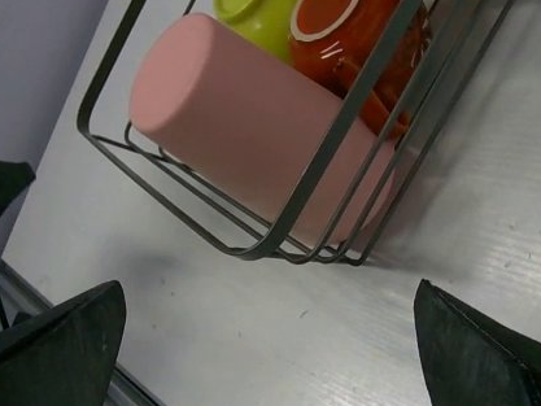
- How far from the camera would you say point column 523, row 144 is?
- 26.7 cm.
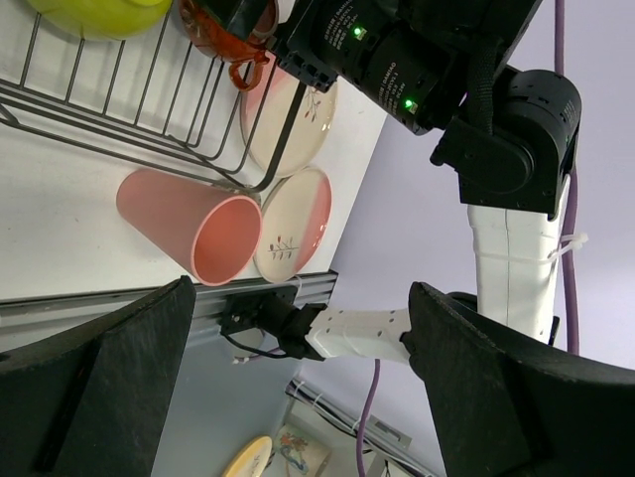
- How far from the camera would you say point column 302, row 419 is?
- 102.3 cm.
